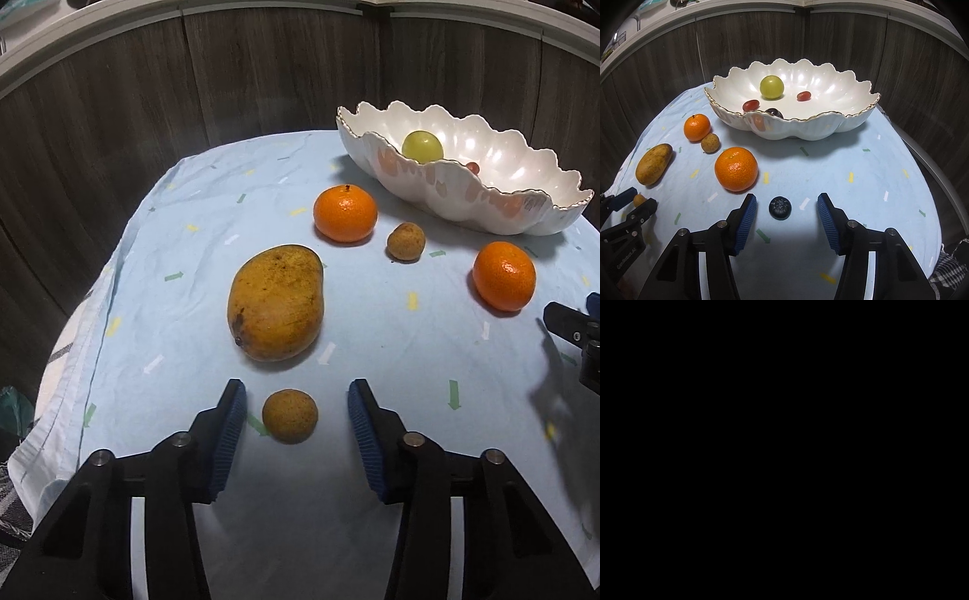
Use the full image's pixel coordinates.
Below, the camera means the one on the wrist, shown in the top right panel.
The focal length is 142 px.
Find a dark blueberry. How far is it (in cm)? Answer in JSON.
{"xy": [780, 207], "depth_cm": 12.0}
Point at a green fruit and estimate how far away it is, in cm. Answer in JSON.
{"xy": [771, 87], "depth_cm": 23.7}
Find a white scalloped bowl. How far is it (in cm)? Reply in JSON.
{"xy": [851, 122], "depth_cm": 14.4}
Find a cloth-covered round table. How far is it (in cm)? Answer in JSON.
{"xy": [865, 166], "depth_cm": 16.1}
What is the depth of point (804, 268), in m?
0.090
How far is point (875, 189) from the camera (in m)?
0.138
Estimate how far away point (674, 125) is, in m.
0.223
